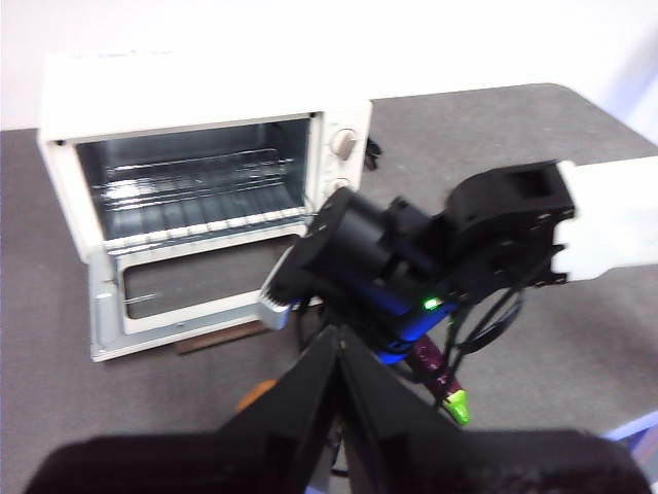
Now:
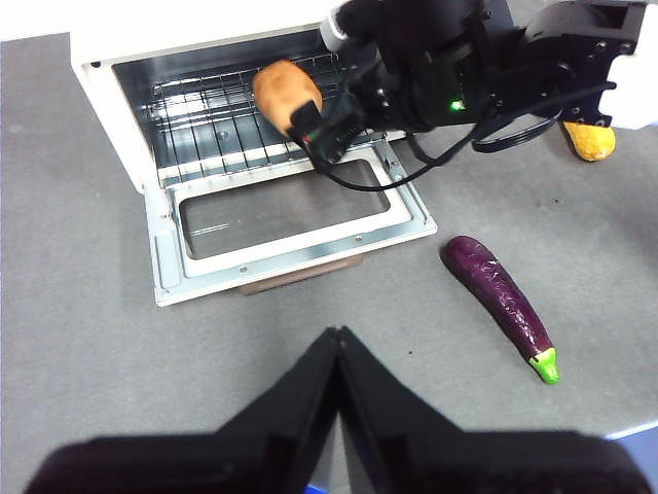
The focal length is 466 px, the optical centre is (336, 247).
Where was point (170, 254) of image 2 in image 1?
[109, 314]
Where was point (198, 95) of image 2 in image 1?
[148, 180]
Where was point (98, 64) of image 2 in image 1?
[61, 142]
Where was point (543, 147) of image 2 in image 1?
hidden
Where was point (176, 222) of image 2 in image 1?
[117, 286]
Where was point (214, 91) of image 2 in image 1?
[163, 177]
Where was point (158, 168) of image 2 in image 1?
[105, 240]
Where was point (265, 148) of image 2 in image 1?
[208, 224]
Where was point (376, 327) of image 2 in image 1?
hidden
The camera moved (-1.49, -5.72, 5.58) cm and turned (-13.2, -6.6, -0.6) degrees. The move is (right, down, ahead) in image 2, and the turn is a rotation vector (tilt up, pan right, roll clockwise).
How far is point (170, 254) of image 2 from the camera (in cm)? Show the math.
In image 1: (109, 314)
Lens distortion: small
Corrected for the turn = (109, 314) rotated by (13.2, 6.6, 0.6) degrees = (173, 203)
Shift in y = 203 - 254 = -51 px
Pixels from centre = 203 - 247 = -44 px
Depth = (focal length * move down - pixels from centre * move ahead) / shift = (466 * (-5.72) - (-44) * 5.58) / (-51) = (-2665.52 - (-245.52)) / (-51) = -2420 / (-51) = 47.5 cm
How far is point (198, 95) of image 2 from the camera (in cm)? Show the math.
In image 1: (148, 180)
Lens distortion: small
Corrected for the turn = (148, 180) rotated by (13.2, 6.6, 0.6) degrees = (200, 68)
Shift in y = 68 - 95 = -27 px
Pixels from centre = 68 - 247 = -179 px
Depth = (focal length * move down - pixels from centre * move ahead) / shift = (466 * (-5.72) - (-179) * 5.58) / (-27) = (-2665.52 - (-998.82)) / (-27) = -1666.7 / (-27) = 61.7 cm
